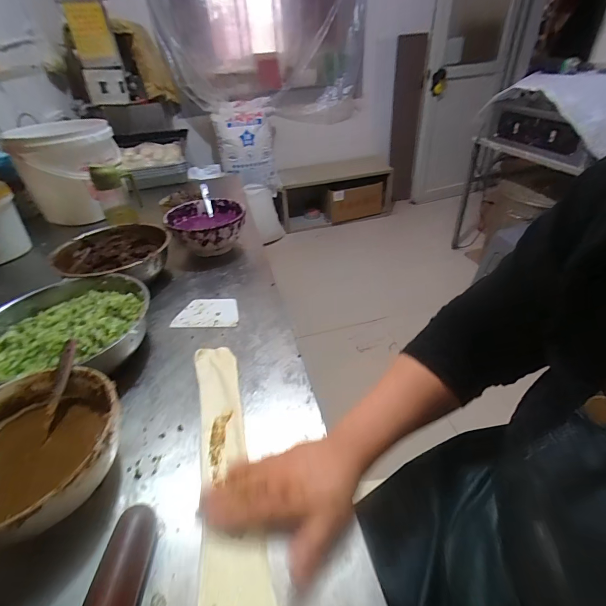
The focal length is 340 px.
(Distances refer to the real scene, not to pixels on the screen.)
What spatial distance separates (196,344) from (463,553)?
1.406 feet

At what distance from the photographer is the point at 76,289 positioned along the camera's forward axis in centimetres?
59.4

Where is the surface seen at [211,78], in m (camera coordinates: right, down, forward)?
(-0.642, -1.572, 2.392)

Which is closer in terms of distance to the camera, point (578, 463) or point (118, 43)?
point (578, 463)

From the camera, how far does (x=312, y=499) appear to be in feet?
1.013

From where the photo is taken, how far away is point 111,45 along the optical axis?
167.3 cm

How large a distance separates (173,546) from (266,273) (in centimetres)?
51.0

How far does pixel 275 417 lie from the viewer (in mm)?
426

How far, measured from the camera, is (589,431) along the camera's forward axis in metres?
0.180

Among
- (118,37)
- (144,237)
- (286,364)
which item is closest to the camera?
(286,364)

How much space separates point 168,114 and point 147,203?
67.11 inches

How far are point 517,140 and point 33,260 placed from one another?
2.146 m

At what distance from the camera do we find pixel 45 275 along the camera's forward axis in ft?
3.005

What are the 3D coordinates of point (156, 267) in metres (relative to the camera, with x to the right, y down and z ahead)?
(-0.288, -0.069, 0.669)

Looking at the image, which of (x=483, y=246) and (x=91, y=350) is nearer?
(x=91, y=350)

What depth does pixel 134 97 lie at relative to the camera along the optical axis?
1937 millimetres

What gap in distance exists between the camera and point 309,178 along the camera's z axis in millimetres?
2742

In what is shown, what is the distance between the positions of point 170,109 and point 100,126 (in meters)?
1.512

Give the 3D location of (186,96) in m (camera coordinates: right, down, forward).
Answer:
(-0.771, -1.364, 2.253)

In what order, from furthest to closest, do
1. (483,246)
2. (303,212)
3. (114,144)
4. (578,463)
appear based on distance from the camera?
(303,212), (483,246), (114,144), (578,463)

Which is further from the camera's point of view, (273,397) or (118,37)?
(118,37)

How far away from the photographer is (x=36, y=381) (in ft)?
1.304

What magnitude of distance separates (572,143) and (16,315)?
7.066 ft
